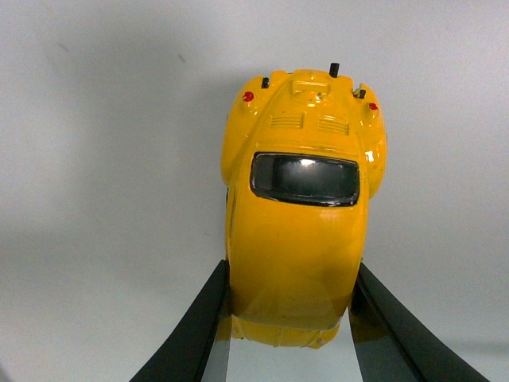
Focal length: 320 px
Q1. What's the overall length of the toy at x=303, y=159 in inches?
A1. around 3.2 inches

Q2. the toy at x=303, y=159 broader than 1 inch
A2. yes

